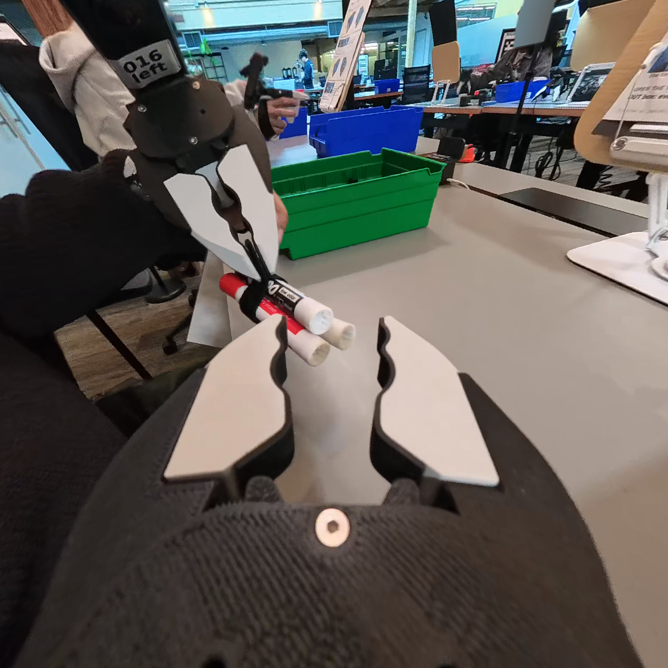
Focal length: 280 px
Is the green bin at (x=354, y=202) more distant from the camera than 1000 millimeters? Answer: No
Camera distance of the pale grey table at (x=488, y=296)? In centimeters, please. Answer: 35.3 centimeters
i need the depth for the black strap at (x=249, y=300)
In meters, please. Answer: 0.206 meters
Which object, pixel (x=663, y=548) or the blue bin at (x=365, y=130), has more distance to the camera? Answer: The blue bin at (x=365, y=130)
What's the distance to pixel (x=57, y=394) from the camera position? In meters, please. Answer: 0.242 meters
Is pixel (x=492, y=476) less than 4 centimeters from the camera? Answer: No
